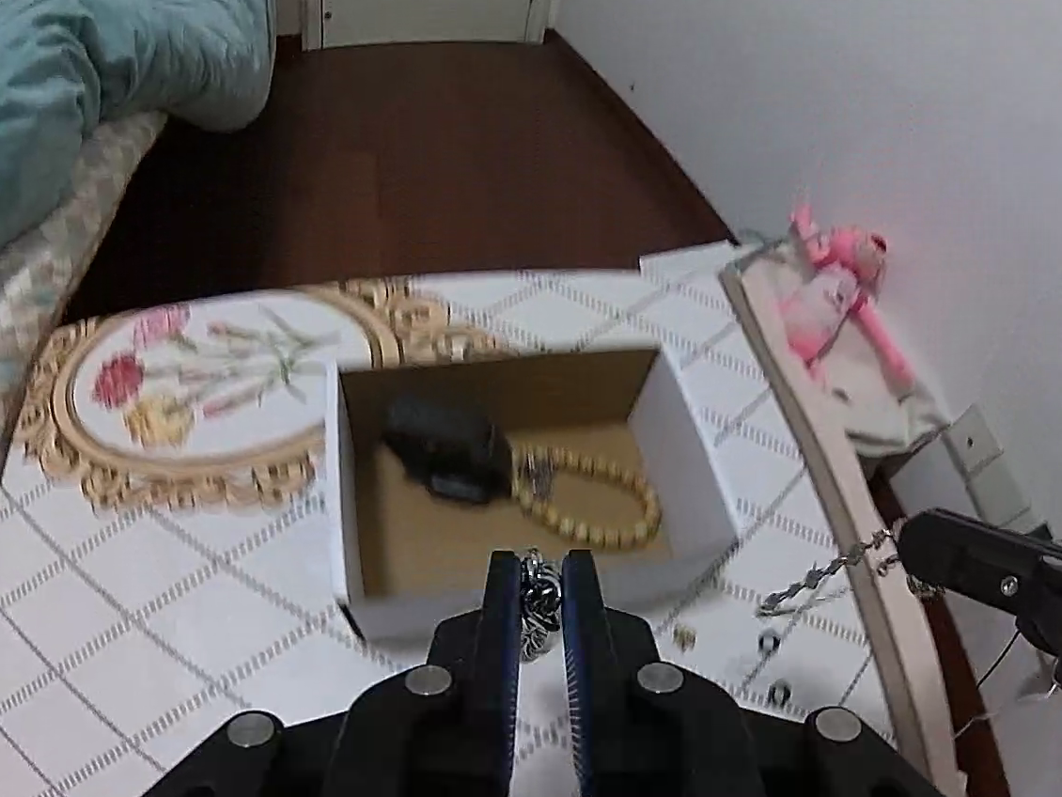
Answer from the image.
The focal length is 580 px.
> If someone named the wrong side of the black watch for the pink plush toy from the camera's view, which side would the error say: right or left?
left
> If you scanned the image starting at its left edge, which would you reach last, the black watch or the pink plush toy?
the pink plush toy
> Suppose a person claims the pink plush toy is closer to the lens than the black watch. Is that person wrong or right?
wrong
